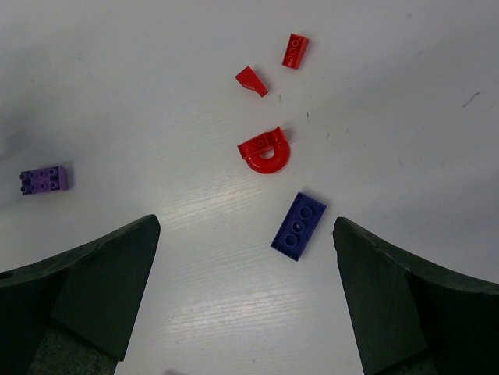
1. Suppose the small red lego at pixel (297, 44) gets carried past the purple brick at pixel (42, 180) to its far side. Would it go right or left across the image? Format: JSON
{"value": "left"}
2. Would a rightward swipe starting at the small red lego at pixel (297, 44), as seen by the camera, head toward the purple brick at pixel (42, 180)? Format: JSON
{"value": "no"}
